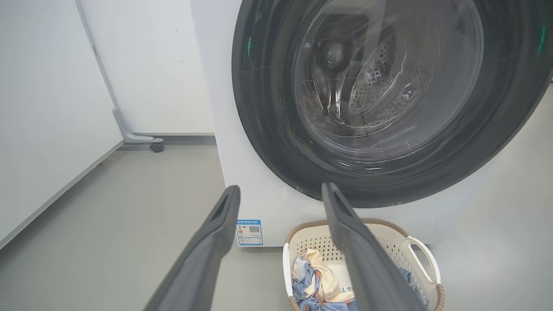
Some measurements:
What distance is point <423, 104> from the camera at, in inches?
Point <423, 104> sits 16.1 inches from the camera.
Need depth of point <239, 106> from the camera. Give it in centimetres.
The depth of point <239, 106> is 34.6 centimetres.
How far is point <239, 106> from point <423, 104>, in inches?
The distance separating point <239, 106> and point <423, 104> is roughly 14.0 inches.
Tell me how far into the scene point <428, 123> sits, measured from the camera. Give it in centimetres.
Point <428, 123> is at a depth of 40.2 centimetres.
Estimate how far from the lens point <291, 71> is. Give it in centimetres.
The range from the camera to point <291, 71> is 34.7 centimetres.
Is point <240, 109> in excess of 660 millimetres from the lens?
Nope
